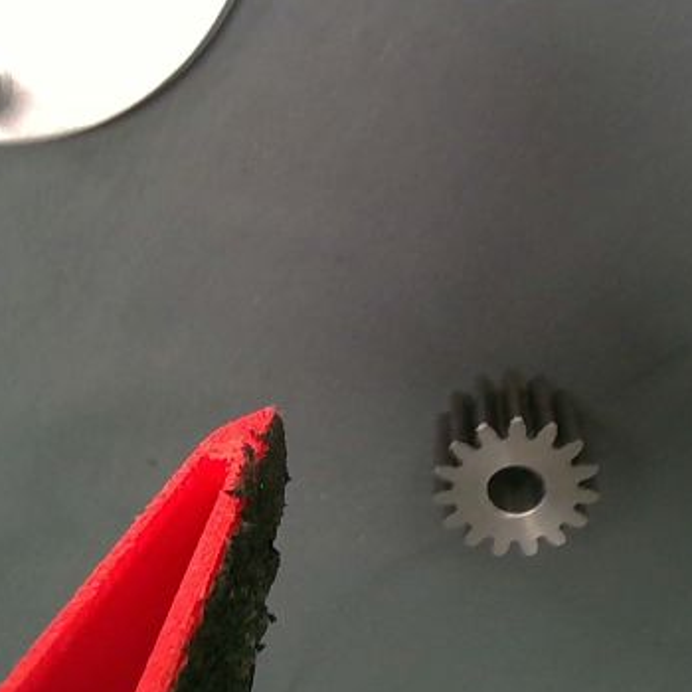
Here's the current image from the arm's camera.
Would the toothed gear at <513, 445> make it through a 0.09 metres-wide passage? Yep.
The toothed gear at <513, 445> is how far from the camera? ~18.8 centimetres.
